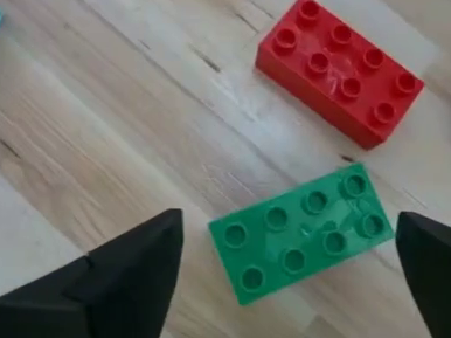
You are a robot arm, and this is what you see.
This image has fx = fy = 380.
Input: If the hand sits mid-frame, which side of it, left or right, has more room to spare because of the green brick near <299, 245>?
Output: Left.
Input: Does the right side of the frame lie nearer to the green brick near <299, 245> than the left side does?
Output: Yes.
Input: If you cropped rows off the top of the photo one at a time, which of the green brick near <299, 245> or the red brick near <339, 69> would disappear first?
Output: The red brick.
